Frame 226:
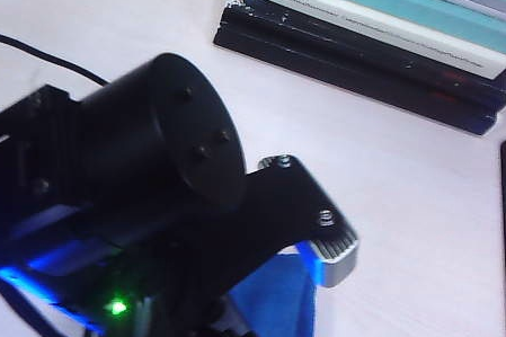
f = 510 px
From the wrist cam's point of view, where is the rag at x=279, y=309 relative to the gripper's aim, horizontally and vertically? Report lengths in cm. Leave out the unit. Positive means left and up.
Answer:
[-6.9, -23.3]
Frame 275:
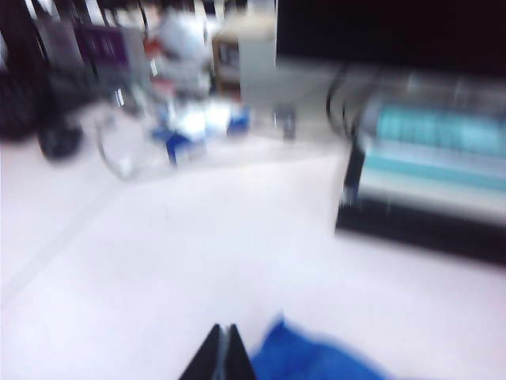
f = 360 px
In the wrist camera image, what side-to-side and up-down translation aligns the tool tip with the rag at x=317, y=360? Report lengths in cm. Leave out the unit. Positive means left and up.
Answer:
[-5.4, -18.4]
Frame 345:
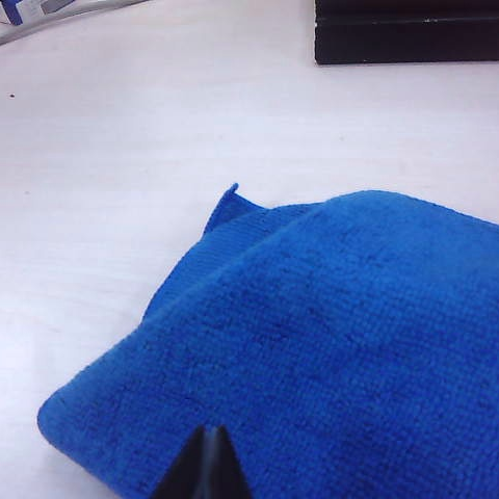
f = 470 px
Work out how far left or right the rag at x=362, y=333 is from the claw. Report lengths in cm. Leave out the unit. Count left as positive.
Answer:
-3.8
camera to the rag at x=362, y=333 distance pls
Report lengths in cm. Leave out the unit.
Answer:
12.7
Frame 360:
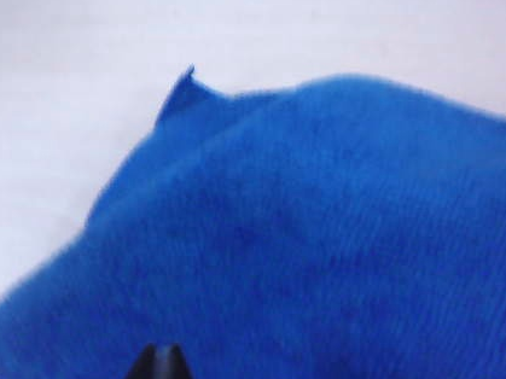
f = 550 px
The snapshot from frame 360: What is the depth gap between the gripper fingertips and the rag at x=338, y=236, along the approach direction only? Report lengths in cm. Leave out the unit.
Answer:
3.8
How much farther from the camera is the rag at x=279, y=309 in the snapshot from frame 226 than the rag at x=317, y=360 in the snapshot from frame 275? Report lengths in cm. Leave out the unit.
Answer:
7.7
